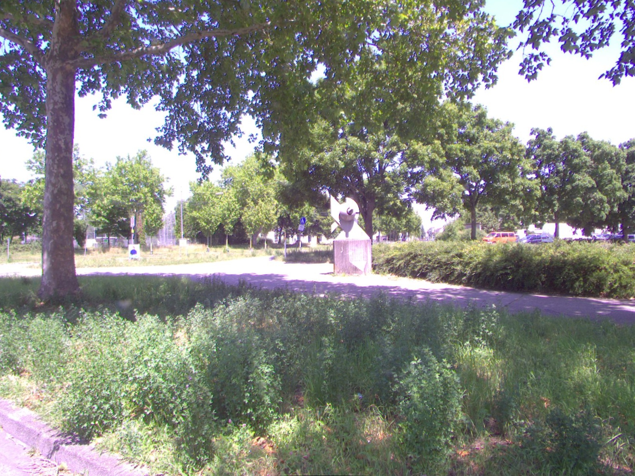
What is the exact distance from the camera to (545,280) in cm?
989

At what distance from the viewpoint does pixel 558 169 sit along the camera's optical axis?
33.6 meters

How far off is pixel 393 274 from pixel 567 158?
2297cm

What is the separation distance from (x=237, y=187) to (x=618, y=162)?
54066 millimetres

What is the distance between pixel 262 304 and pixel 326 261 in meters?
17.7

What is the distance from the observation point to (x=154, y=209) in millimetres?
45187

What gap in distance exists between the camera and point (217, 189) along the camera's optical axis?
6344 centimetres

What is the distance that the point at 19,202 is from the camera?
52371 millimetres

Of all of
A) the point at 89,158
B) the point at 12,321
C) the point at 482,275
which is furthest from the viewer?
the point at 89,158

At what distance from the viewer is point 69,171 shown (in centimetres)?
848

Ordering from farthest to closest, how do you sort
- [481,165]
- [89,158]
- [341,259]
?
[89,158] > [481,165] > [341,259]

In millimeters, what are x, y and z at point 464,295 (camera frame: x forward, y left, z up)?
(10069, -3818, -1441)

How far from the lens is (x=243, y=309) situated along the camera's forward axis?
6753mm

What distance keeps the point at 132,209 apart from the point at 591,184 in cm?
6237

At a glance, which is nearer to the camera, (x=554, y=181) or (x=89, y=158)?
(x=554, y=181)

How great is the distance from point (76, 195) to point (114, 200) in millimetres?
55383

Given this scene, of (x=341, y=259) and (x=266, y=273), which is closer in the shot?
(x=341, y=259)

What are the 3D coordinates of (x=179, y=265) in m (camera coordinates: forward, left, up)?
(23.83, 8.42, -1.65)

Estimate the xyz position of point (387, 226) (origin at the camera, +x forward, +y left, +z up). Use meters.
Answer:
(68.38, -12.26, 1.95)

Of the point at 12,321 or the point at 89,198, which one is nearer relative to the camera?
the point at 12,321

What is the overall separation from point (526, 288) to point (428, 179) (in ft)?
39.4

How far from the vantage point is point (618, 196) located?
2862 cm

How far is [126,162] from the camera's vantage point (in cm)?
5389
